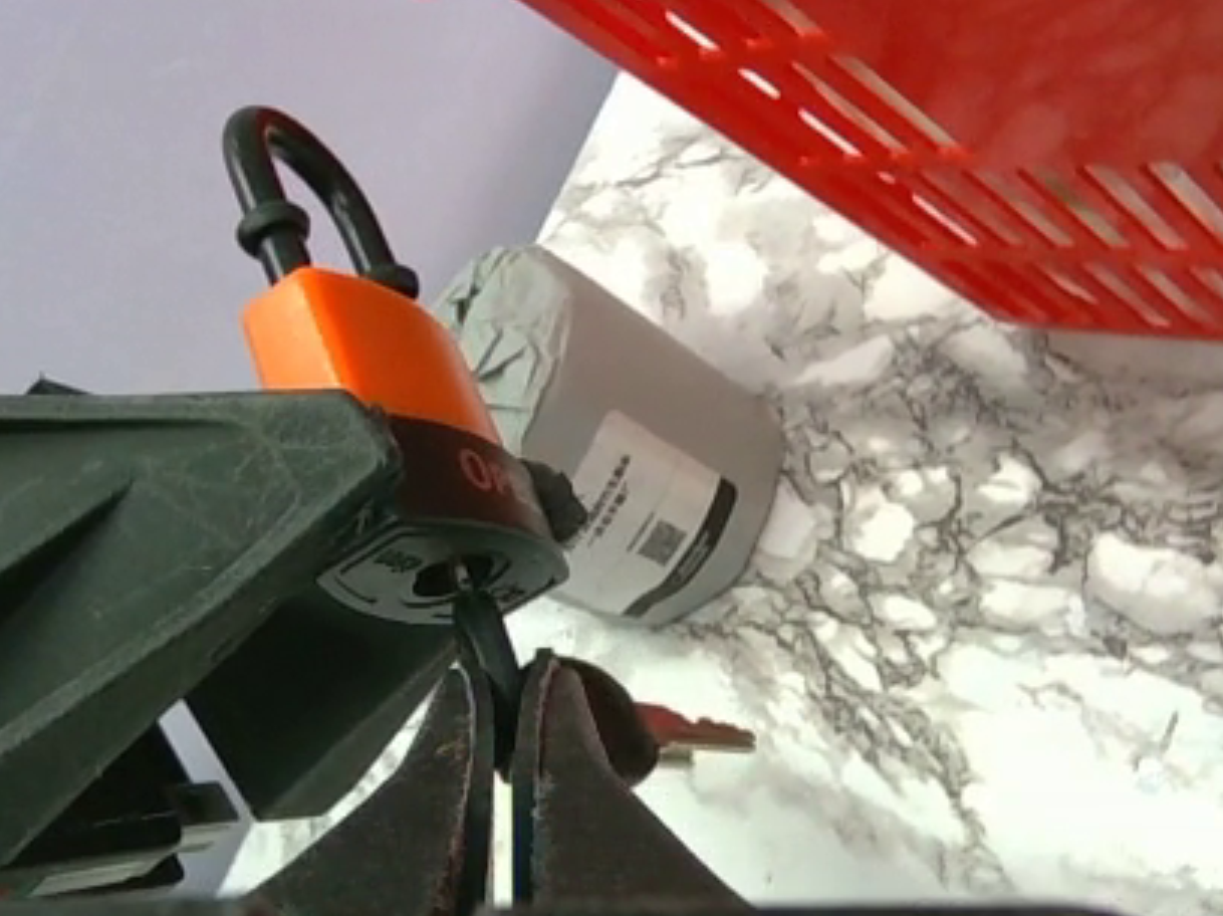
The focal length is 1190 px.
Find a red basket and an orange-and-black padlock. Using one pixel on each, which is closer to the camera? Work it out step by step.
Red basket: at (1209, 100), depth ~ 21.0 cm
Orange-and-black padlock: at (465, 531), depth ~ 15.1 cm
Compare the depths: 15.1 < 21.0
Answer: orange-and-black padlock
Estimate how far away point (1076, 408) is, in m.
0.358
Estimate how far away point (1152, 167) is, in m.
0.245
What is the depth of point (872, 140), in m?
0.282
